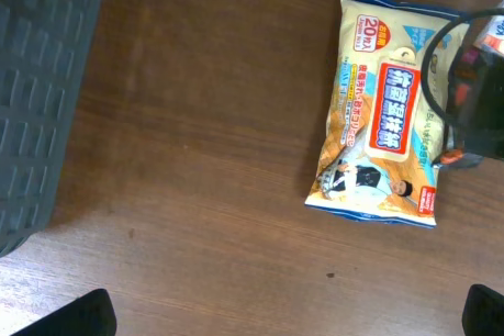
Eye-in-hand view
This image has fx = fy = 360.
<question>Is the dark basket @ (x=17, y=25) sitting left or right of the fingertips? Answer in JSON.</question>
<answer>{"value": "left"}</answer>
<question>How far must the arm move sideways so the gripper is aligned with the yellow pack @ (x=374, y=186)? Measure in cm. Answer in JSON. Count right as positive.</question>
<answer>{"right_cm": 8}</answer>
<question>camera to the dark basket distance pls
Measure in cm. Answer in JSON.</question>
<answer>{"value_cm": 24}</answer>
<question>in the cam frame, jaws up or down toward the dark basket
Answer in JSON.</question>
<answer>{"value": "up"}</answer>
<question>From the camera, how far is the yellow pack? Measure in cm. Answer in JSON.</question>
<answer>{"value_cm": 35}</answer>
